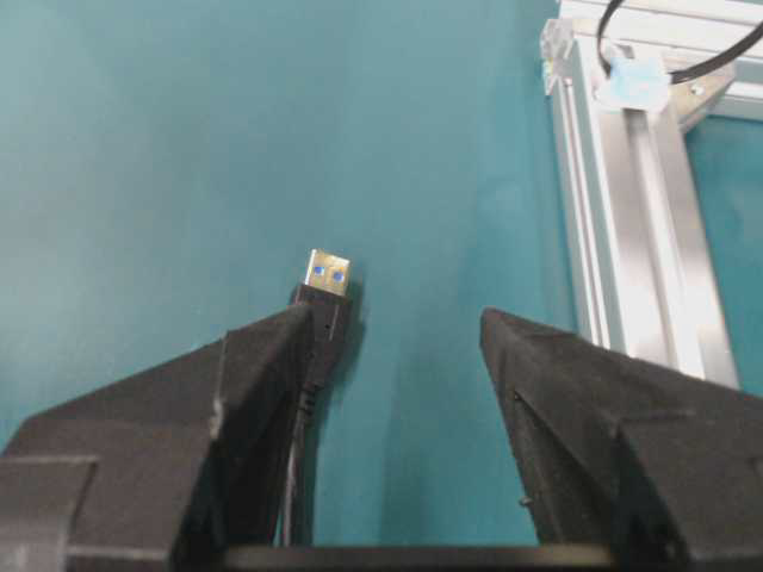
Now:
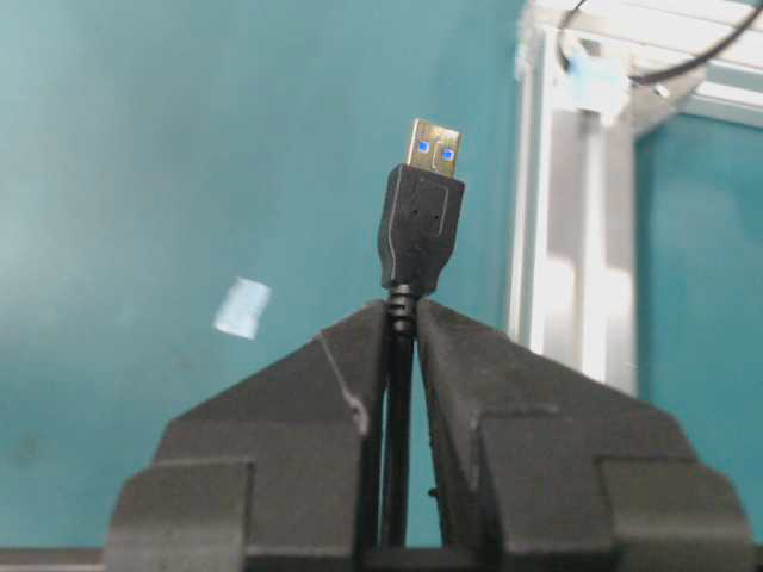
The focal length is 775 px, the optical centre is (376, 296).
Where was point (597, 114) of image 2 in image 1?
[643, 113]
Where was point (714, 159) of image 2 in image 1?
[751, 156]
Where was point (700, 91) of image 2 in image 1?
[729, 90]
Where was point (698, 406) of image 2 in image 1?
out of view
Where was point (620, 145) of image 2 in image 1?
[670, 142]
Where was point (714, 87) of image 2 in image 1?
[743, 87]
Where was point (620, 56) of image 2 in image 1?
[656, 57]
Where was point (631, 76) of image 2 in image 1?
[671, 72]
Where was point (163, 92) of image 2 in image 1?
[201, 130]
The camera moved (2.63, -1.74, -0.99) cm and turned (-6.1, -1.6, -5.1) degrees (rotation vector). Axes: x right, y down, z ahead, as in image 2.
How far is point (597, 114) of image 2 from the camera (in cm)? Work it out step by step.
Match in image 1: (643, 113)
Lens distortion: small
With the camera's turn undone = (643, 113) rotated by (6.1, 1.6, 5.1) degrees = (696, 48)
Parallax in x = 696 - 597 = 99 px
Pixels from centre = 696 - 376 = 320 px
Depth = (focal length * move right - pixels from centre * move ahead) / parallax = (775 * 2.63 - 320 * (-0.99)) / 99 = (2038.25 - (-316.8)) / 99 = 2355.05 / 99 = 23.8 cm
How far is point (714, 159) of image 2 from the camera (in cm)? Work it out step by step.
Match in image 1: (751, 156)
Lens distortion: small
With the camera's turn undone = (751, 156) rotated by (6.1, 1.6, 5.1) degrees = (802, 103)
Parallax in x = 802 - 714 = 88 px
Pixels from centre = 802 - 376 = 426 px
Depth = (focal length * move right - pixels from centre * move ahead) / parallax = (775 * 2.63 - 426 * (-0.99)) / 88 = (2038.25 - (-421.74)) / 88 = 2459.99 / 88 = 28.0 cm
